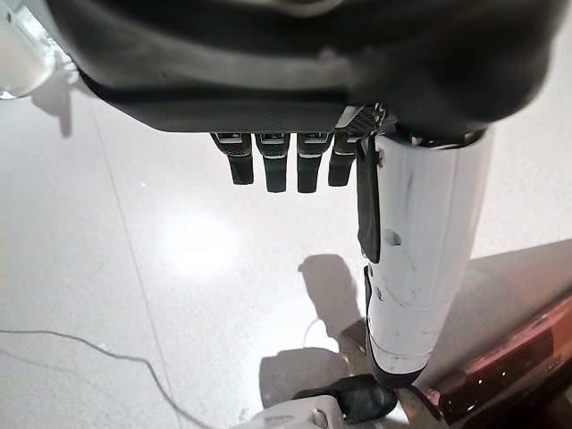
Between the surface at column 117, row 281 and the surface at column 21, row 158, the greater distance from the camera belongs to the surface at column 21, row 158.
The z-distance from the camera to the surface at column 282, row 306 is 51.8 centimetres.
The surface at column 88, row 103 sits 76.4 centimetres from the camera.
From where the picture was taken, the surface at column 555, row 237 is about 48.7 centimetres away.
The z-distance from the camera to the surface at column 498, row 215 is 51.5 centimetres.
